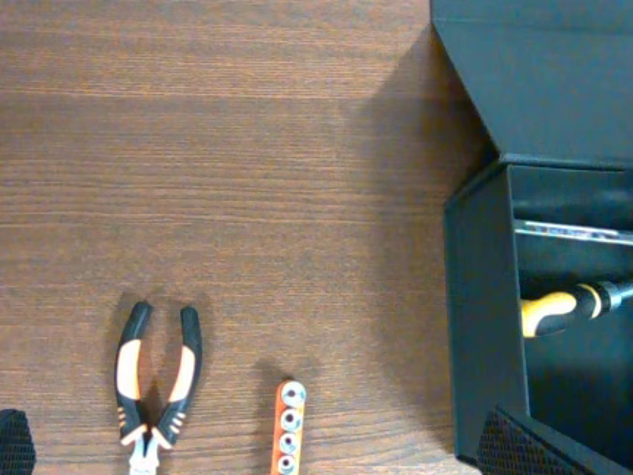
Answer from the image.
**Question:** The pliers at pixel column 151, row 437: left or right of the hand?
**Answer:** Looks like left.

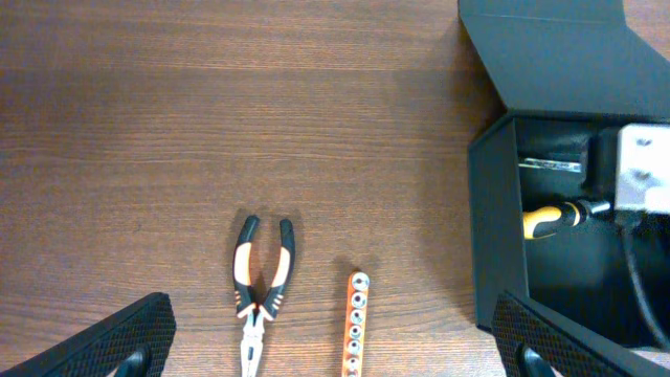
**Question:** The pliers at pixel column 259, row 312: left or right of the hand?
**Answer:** Looks like left.

